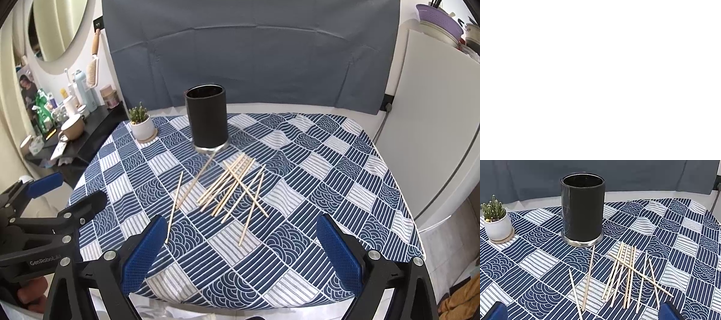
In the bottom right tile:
the upright black cylindrical holder @ (x=582, y=209) width (millimeters)	97
the white pot @ (x=496, y=223) observed depth (millimeters)	445
the upright black cylindrical holder @ (x=582, y=209) measured length (millimeters)	194
